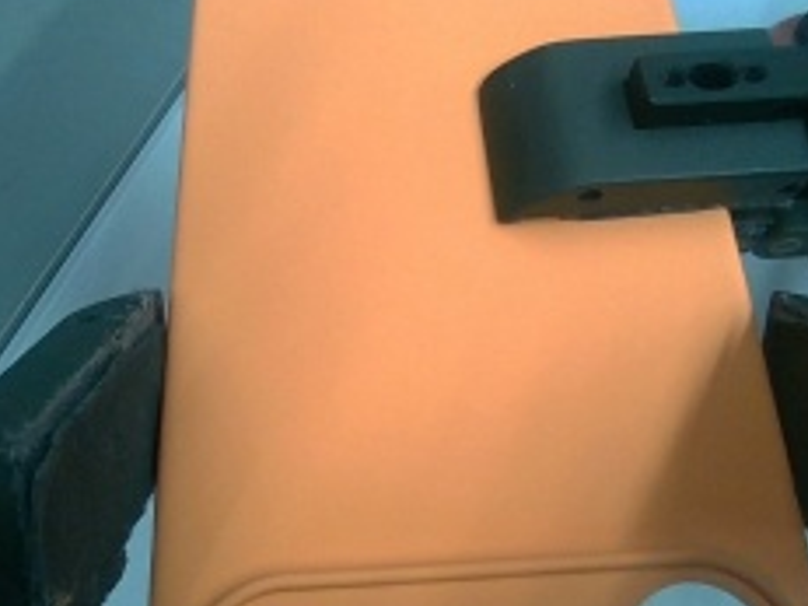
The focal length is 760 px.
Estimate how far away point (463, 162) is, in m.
0.09
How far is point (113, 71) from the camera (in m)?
0.20
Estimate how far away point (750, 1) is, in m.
0.24
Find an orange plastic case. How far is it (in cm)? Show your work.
Pixel: (473, 453)
Endpoints: (172, 304), (746, 298)
Span in pixels = sqrt((746 - 172)**2 + (304 - 298)**2) = 574 px
Actual span ~ 6.5 cm
Distance = focal length * actual span / span in pixels = 760 * 6.5 / 574 = 8.6 cm
